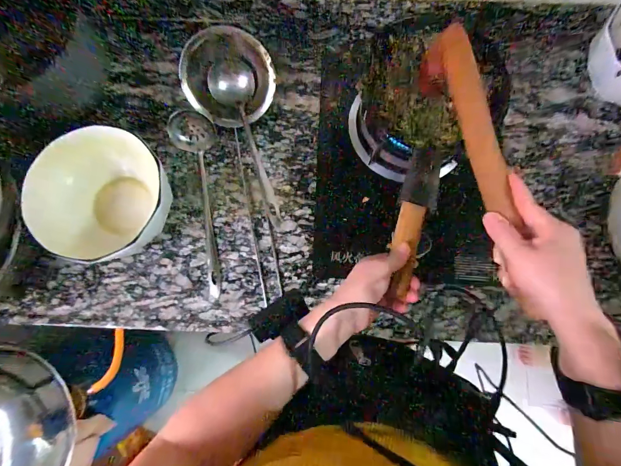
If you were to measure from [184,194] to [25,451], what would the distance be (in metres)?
0.58

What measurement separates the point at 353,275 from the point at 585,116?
572 millimetres

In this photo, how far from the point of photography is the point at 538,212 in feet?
1.06

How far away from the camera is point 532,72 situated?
58.2cm

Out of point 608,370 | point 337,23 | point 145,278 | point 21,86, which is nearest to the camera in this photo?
point 608,370

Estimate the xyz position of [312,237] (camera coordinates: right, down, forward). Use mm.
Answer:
(3, 8, 545)

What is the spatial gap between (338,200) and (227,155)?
0.22 m

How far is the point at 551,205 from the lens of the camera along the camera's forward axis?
0.56m

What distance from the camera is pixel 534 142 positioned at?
59.0 centimetres

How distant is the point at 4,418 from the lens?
1.932ft

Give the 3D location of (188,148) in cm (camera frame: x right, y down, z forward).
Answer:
(-21.8, -14.9, 56.8)

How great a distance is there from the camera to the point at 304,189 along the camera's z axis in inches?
22.05

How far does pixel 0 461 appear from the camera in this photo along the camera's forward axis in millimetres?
571

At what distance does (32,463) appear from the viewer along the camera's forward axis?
23.58 inches

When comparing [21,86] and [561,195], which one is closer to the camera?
[21,86]

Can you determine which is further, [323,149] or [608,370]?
[323,149]

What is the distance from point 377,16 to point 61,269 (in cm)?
71.0

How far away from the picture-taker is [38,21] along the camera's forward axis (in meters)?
0.41

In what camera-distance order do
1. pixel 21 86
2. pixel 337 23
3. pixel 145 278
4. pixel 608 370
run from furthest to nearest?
pixel 337 23, pixel 145 278, pixel 21 86, pixel 608 370

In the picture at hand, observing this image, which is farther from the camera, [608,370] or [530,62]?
[530,62]

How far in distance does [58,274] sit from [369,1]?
0.72 m

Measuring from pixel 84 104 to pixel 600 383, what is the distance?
70.5cm

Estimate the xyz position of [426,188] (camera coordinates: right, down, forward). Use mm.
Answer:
(182, -70, 505)
